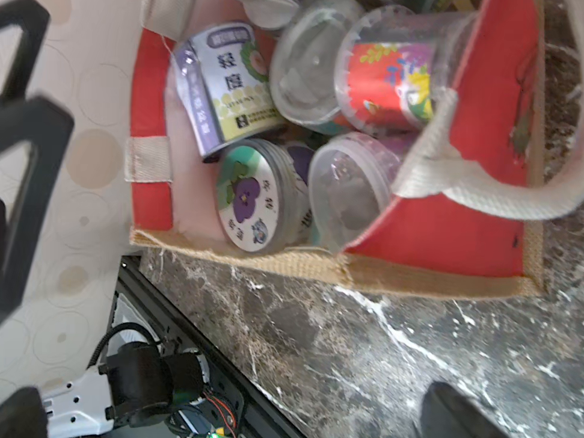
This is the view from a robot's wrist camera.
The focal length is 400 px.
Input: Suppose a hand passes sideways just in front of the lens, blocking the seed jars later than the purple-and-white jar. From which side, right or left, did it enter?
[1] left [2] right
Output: [1]
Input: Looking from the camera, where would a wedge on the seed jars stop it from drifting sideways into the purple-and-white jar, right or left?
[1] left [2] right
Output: [1]
